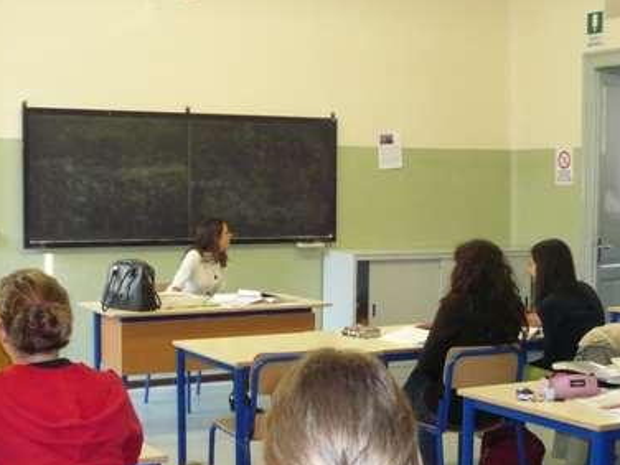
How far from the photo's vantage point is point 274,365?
4.74 m

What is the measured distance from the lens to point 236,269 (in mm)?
8377

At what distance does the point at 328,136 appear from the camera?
868 cm

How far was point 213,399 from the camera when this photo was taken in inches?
296

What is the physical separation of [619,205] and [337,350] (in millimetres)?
7617

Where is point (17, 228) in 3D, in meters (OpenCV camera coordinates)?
(-1.94, -0.02, 7.56)

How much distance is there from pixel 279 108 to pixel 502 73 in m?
2.11

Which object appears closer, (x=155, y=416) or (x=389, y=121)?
(x=155, y=416)

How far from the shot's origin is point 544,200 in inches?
363

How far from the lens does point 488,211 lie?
9.47m

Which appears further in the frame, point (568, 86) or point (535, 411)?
point (568, 86)

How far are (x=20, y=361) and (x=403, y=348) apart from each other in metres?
2.66

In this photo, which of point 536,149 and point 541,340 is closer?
point 541,340

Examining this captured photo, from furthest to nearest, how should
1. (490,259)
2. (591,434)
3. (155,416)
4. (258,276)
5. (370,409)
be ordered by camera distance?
1. (258,276)
2. (155,416)
3. (490,259)
4. (591,434)
5. (370,409)

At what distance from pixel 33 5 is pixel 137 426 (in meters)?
5.25

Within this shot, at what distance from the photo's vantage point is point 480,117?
369 inches

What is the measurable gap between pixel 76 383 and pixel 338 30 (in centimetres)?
636

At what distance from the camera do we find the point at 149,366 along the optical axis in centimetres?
630

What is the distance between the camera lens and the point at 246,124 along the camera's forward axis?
8.32m

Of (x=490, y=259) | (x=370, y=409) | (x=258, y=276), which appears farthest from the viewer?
(x=258, y=276)

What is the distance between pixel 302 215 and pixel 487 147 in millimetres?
1822

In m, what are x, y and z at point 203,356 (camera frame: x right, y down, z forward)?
(-0.47, 0.55, 5.02)

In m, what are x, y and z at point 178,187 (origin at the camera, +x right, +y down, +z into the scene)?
(-0.93, -0.32, 8.07)
